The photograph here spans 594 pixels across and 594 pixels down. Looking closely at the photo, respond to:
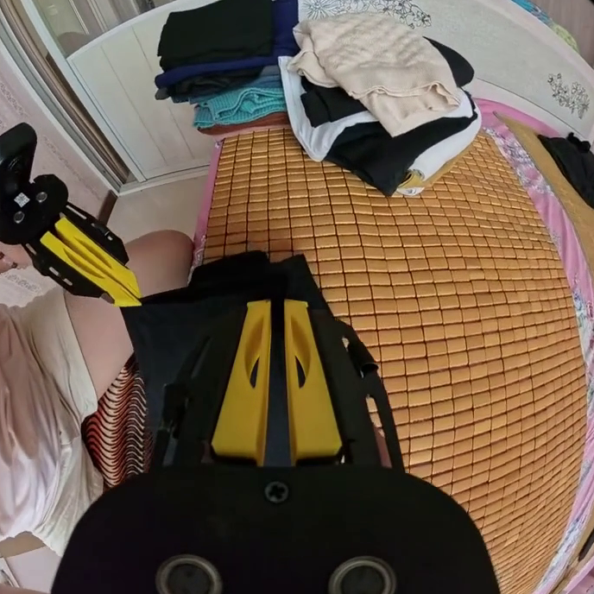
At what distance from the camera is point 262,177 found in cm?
47.4

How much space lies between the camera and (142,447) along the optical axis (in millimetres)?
390

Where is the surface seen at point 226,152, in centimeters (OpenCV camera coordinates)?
(-16.9, -36.0, 52.1)

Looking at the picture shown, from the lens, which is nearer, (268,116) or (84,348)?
(84,348)

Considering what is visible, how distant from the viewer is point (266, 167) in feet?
1.59

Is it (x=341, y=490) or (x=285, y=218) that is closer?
(x=341, y=490)

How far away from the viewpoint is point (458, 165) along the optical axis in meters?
0.41

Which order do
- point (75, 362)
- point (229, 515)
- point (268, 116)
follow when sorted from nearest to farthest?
point (229, 515) → point (75, 362) → point (268, 116)

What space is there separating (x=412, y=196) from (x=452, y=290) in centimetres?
19.6

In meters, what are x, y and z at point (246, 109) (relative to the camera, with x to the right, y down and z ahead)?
(-0.102, -0.411, 0.427)

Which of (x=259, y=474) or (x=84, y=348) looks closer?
(x=259, y=474)

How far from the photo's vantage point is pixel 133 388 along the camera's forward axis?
1.324 feet

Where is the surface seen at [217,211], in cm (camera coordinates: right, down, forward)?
(-15.9, -17.3, 45.2)

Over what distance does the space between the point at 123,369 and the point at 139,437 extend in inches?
6.13

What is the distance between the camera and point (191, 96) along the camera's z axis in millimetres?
389

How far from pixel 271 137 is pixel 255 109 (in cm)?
10.3

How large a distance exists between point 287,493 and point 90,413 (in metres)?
0.53

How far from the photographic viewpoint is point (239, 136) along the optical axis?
539mm

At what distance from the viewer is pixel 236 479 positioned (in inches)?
1.76

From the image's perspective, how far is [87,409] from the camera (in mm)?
320

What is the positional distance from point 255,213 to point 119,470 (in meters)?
0.59

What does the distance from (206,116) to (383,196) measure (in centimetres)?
42.4

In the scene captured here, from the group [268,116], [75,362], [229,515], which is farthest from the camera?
[268,116]
